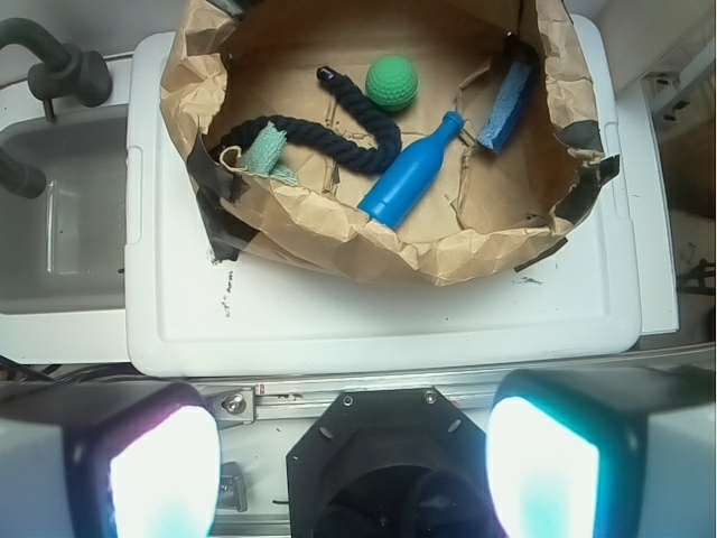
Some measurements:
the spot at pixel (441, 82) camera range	0.294 m
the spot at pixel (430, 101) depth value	0.293 m
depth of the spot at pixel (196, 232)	0.298 m
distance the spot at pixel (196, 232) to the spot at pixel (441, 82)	0.234 m
